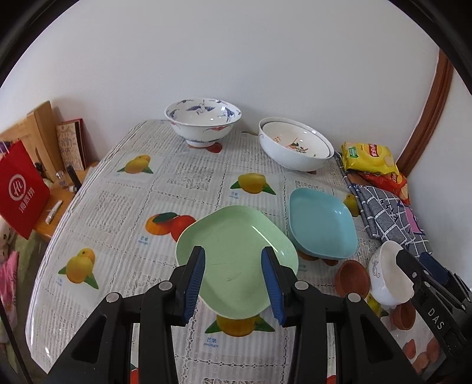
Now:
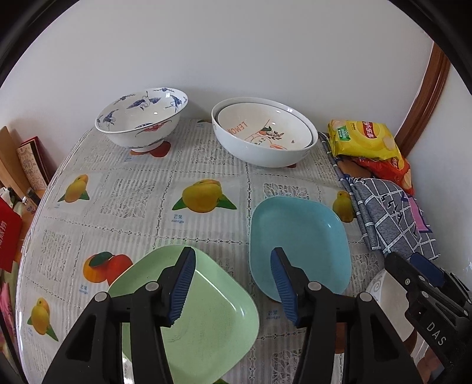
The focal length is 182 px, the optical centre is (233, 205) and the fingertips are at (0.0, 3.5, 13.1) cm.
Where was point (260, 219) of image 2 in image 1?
[293, 202]
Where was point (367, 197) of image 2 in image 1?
[369, 197]
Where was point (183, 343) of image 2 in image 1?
[236, 283]
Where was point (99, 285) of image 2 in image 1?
[162, 237]
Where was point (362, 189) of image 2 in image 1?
[365, 192]
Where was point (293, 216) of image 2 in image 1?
[315, 204]
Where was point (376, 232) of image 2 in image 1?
[375, 223]
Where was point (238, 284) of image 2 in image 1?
[285, 237]
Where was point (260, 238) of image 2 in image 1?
[293, 214]
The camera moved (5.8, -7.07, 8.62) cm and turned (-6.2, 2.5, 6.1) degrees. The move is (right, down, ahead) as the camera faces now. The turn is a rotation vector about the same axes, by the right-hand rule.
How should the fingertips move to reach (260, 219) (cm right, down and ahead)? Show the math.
Same point in image 1: (293, 202)
Lens distortion: small
Corrected for the turn = (293, 202) rotated by (6.2, -2.5, -6.1) degrees = (283, 176)
Shift in y = 176 - 219 = -43 px
Pixels from centre = 176 - 205 = -29 px
Depth = (focal length * move down - pixels from centre * move ahead) / shift = (182 * (-7.07) - (-29) * 8.62) / (-43) = (-1286.74 - (-249.98)) / (-43) = -1036.76 / (-43) = 24.1 cm
Right of the camera = (x - centre x) * depth / focal length = (260 - 233) * 24.1 / 182 = 3.6 cm
Down from the camera = (y - centre y) * depth / focal length = (219 - 205) * 24.1 / 182 = 1.9 cm
From the fingertips = (right, down, depth) - fingertips = (3.6, 1.9, 24.1) - (0.0, 3.5, 13.1) = (3.6, -1.6, 11.0) cm
Would the fingertips close on that exact spot? no
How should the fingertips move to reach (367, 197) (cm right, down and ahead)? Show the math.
Same point in image 1: (369, 197)
Lens distortion: too large to triangulate
Estimated depth: about 24.8 cm
Right of the camera: about 23.0 cm
Down from the camera: about -1.4 cm
From the fingertips = (right, down, depth) - fingertips = (23.0, -1.4, 24.8) - (0.0, 3.5, 13.1) = (23.0, -4.9, 11.7) cm
Would the fingertips close on that exact spot? no
